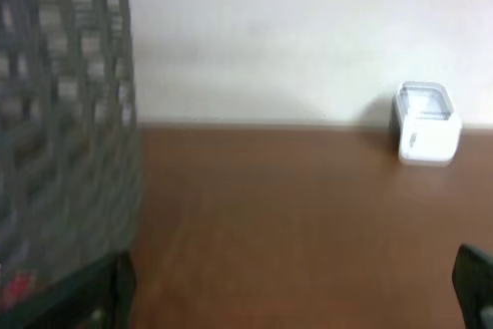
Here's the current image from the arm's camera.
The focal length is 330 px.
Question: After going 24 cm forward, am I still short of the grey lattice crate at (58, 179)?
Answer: No.

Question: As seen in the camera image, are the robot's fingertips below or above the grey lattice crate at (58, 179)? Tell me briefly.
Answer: In the camera image, the robot's fingertips are below the grey lattice crate at (58, 179).

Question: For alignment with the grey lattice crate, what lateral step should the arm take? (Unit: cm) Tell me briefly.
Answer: Around 14.8 cm to the left.

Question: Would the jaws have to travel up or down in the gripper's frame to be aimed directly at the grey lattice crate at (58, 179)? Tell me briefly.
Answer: Move the gripper down.

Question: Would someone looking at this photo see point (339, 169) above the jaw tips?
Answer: Yes.

